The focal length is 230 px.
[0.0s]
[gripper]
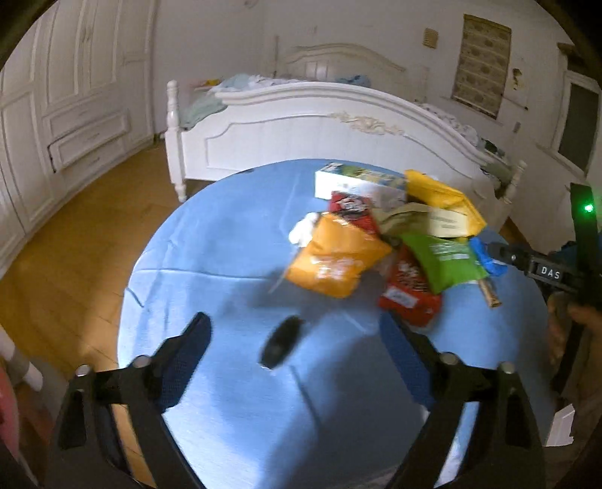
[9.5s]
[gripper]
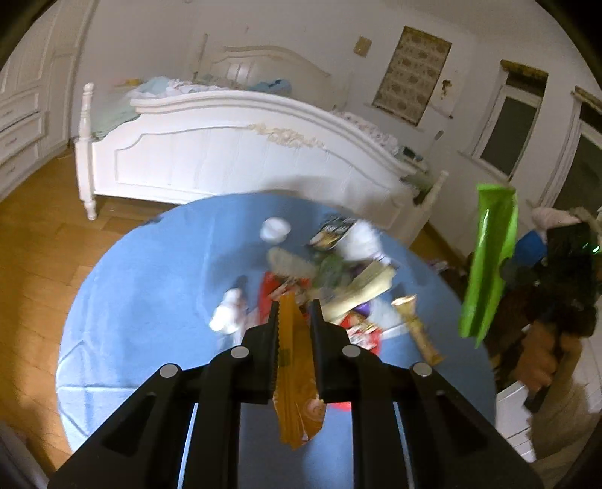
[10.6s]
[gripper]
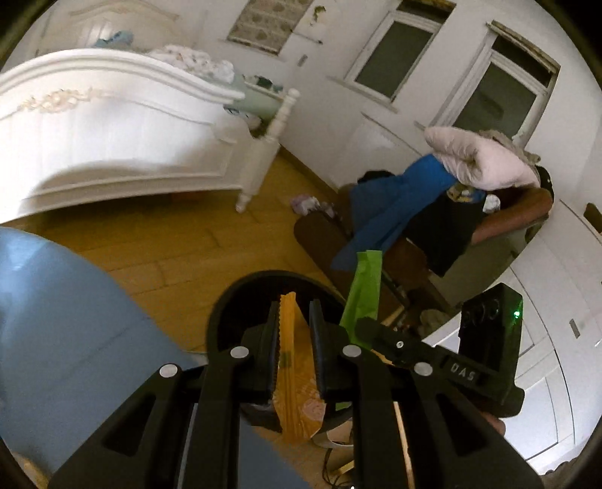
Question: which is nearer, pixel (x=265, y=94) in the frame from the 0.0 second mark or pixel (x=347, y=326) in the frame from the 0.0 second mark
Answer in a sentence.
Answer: Checking pixel (x=265, y=94) in the frame from the 0.0 second mark against pixel (x=347, y=326) in the frame from the 0.0 second mark, the one with less depth is pixel (x=347, y=326) in the frame from the 0.0 second mark.

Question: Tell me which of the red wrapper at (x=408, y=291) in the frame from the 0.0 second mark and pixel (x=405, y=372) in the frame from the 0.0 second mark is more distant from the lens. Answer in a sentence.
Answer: Depth comparison of the red wrapper at (x=408, y=291) in the frame from the 0.0 second mark and pixel (x=405, y=372) in the frame from the 0.0 second mark: the farther is the red wrapper at (x=408, y=291) in the frame from the 0.0 second mark.

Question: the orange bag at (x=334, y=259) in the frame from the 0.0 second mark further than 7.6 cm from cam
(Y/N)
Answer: Y

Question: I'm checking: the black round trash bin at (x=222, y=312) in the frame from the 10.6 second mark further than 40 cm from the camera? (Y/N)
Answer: N

